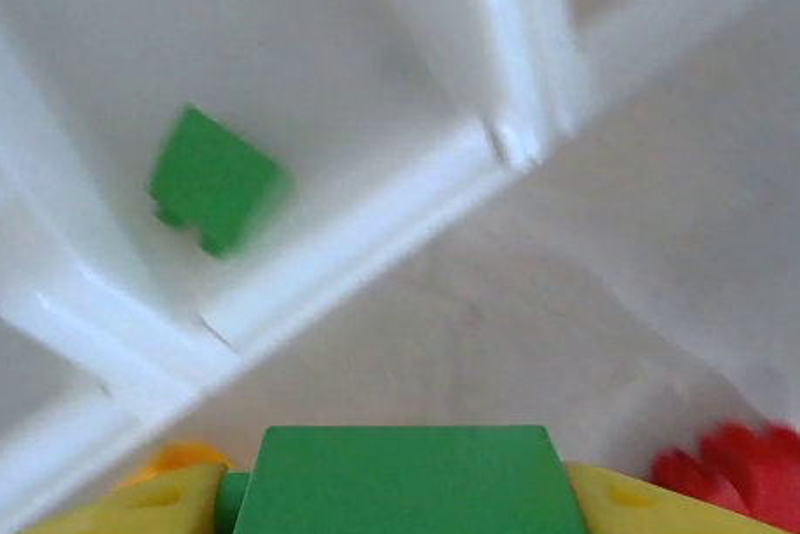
Width of the green lego at pixel [213, 184] please.
Answer:
Maybe 3.3 centimetres.
What is the distance between the camera and the green lego at pixel [213, 184]?
Answer:
I'd say 19.0 centimetres.
